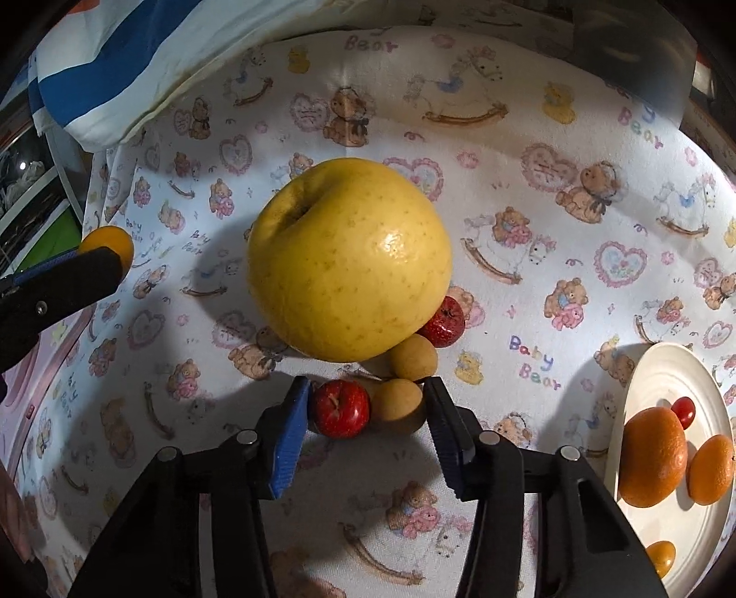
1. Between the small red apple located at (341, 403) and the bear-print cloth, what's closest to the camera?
the small red apple
